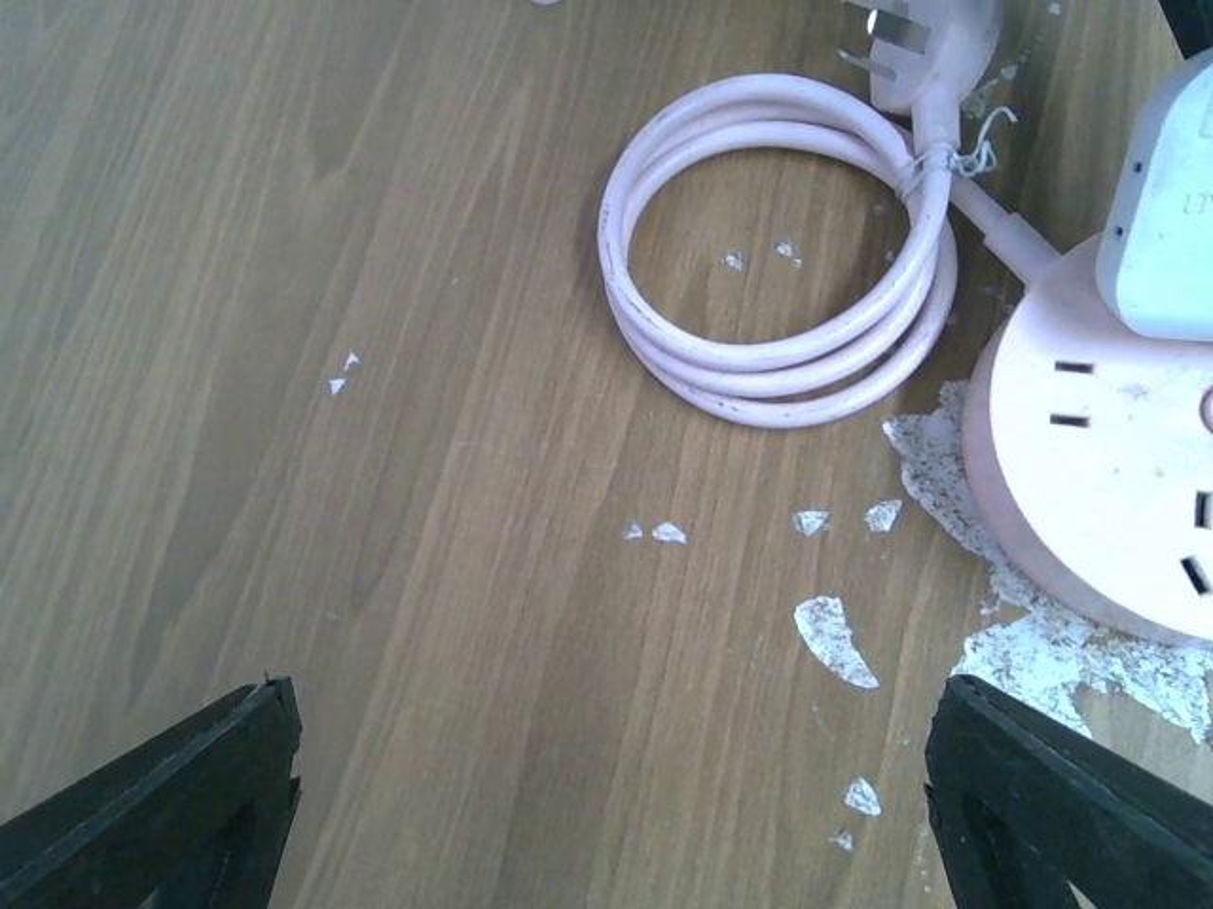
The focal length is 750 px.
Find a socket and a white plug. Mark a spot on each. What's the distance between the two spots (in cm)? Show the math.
Socket: at (1088, 415), depth ~ 16.5 cm
White plug: at (1157, 247), depth ~ 15.4 cm
Offset across the image ~ 3.5 cm
Depth offset = 16.5 - 15.4 = 1.1 cm
Straight-line distance = sqrt(offset across the image**2 + depth offset**2) = sqrt(3.5**2 + 1.1**2) = 3.7 cm
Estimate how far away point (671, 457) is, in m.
0.217
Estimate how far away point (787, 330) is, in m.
0.216
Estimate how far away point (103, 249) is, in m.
0.290
